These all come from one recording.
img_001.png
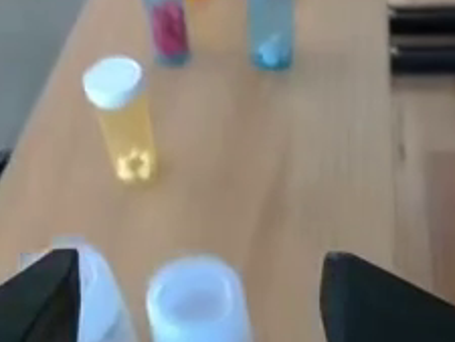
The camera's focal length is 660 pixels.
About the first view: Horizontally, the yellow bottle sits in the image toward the left.
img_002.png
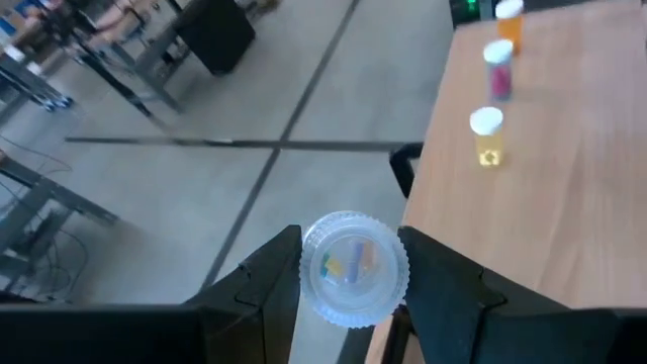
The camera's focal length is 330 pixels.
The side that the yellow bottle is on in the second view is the right.
